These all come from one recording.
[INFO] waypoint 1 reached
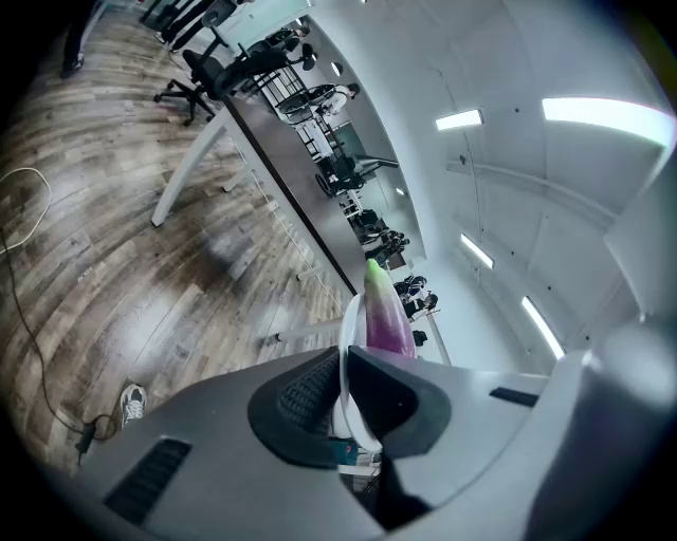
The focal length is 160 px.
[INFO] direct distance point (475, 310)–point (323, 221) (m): 4.8
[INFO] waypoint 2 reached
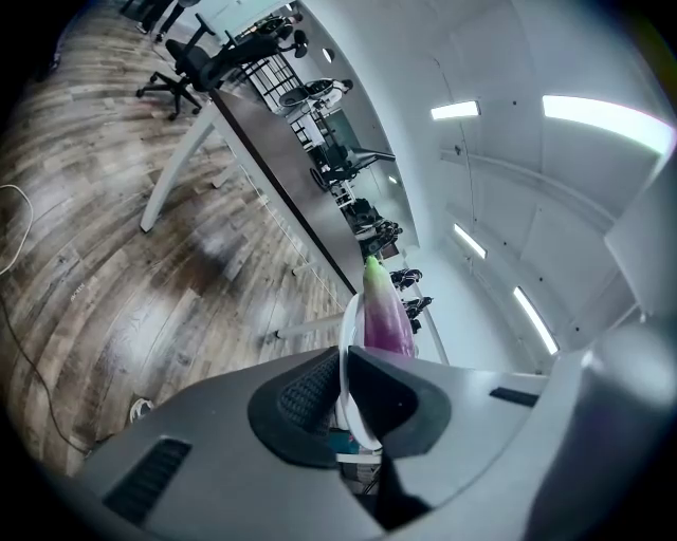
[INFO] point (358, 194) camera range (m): 5.0
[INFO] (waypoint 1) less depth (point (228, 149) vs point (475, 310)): point (228, 149)
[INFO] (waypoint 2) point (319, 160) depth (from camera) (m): 2.9
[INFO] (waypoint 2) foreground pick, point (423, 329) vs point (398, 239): point (423, 329)
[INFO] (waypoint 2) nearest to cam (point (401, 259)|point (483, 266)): point (483, 266)
